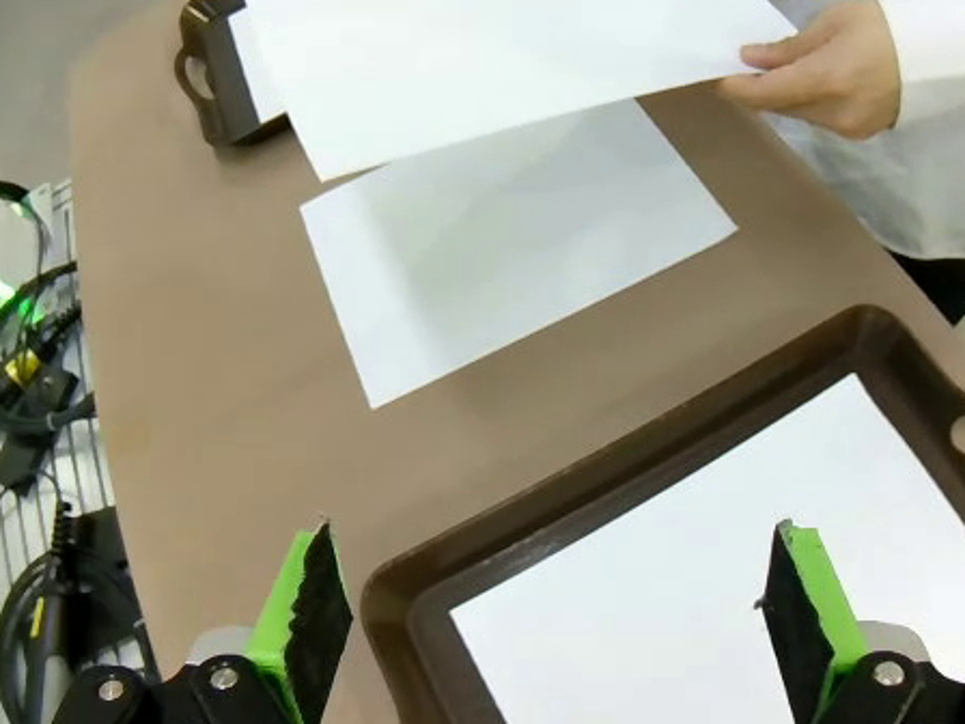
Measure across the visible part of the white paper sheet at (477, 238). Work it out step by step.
Real span ≈ 29.3 cm
Edges: (335, 307), (671, 147)
Span in pixels = √((671 - 335)² + (307 - 147)²) = 372 px
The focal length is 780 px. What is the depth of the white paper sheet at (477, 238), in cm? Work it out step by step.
Distance = focal length · real span / span in pixels = 780 · 29.3 / 372 = 61.4 cm
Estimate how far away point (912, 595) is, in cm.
41.3
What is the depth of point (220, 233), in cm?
63.3
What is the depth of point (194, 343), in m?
0.579
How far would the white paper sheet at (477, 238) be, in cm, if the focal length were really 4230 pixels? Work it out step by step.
Distance = focal length · real span / span in pixels = 4230 · 29.3 / 372 = 333.2 cm
